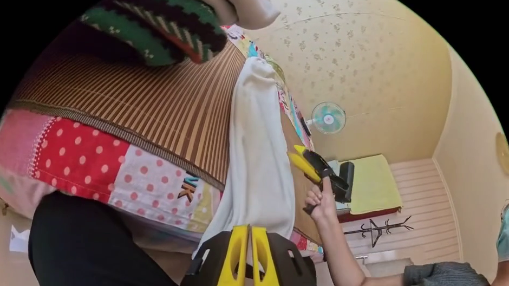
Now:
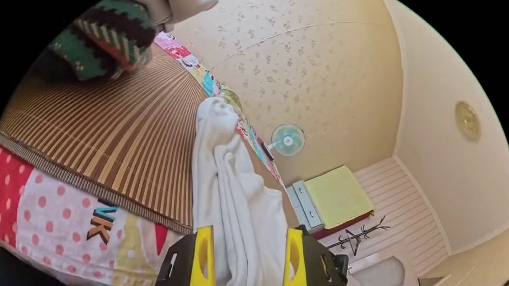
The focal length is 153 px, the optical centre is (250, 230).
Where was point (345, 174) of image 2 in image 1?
[381, 163]
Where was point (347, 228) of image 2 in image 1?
[371, 218]
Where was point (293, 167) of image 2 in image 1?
[330, 146]
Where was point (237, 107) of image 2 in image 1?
[281, 80]
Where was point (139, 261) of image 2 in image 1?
[208, 215]
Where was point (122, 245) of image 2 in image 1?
[200, 203]
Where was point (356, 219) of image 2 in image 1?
[382, 212]
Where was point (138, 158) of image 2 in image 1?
[209, 140]
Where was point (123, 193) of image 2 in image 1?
[202, 168]
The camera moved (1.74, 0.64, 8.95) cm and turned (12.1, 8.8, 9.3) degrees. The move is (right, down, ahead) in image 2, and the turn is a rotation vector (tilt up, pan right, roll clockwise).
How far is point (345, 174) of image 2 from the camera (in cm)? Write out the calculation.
Match in image 1: (381, 163)
Lens distortion: too large to triangulate
Estimated depth ≈ 227.2 cm
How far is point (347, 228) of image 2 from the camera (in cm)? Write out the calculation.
Match in image 1: (371, 218)
Lens distortion: too large to triangulate
Estimated depth ≈ 230.1 cm
